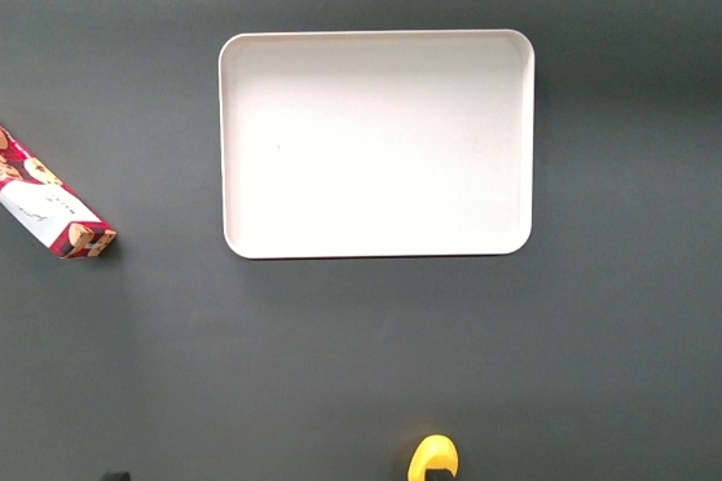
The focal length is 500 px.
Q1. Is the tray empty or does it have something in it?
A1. The tray is empty.

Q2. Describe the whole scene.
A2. A white rectangular tray with rounded corners lies on a dark grey surface. A red and white box with cookies pictured on it is partly visible at the left edge. At the bottom edge there is a curved yellow object, with dark gripper parts just in view.

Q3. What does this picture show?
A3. It shows a white tray on a dark grey surface, with a red and white cookie box at the left and a curved yellow object at the bottom edge.

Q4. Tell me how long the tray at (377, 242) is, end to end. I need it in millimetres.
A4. about 366 millimetres

